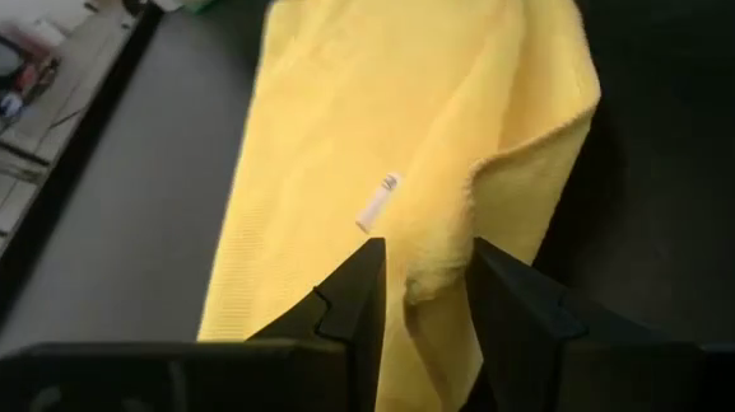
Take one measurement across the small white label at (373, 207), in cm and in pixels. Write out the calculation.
True size ≈ 2.8 cm
Endpoints: (361, 228), (394, 174)
Size in the image = √((394 − 361)² + (228 − 174)²) = 63 px
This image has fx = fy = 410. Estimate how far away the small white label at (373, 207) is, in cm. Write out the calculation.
Distance from the camera = focal length × true size / size in the image = 410 × 2.8 / 63 = 18.2 cm
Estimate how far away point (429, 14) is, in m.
0.234
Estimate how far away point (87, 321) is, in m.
0.288
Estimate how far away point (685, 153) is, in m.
0.128
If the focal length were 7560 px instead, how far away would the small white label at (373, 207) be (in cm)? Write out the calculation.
Distance from the camera = focal length × true size / size in the image = 7560 × 2.8 / 63 = 336.0 cm
